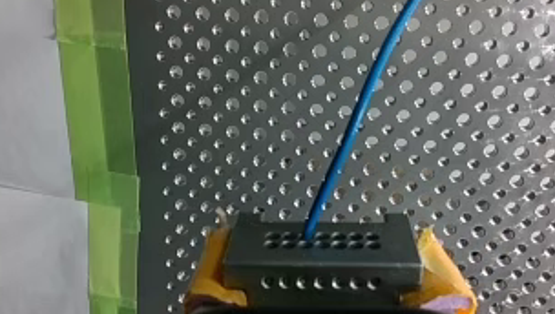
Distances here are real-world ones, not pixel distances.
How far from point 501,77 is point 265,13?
160 millimetres

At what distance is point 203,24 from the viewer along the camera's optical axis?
1.241ft

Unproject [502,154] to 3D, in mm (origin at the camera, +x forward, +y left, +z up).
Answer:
(365, -153, 2)

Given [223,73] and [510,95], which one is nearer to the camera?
[510,95]

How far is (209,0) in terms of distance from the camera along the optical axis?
373mm

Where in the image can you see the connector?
(322, 252)

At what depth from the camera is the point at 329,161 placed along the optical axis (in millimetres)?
389

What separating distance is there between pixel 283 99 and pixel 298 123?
2.0 cm

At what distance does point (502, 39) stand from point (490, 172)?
90 mm

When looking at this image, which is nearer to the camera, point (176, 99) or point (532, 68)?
point (532, 68)

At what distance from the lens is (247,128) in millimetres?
393

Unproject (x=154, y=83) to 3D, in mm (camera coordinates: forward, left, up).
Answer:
(396, 87, 52)

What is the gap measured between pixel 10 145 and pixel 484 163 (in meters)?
0.350

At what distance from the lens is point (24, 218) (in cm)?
45.2

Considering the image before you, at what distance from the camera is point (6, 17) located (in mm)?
404

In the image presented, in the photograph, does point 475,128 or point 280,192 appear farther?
point 280,192

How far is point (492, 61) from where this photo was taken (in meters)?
0.350

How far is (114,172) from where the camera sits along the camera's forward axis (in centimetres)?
42.3
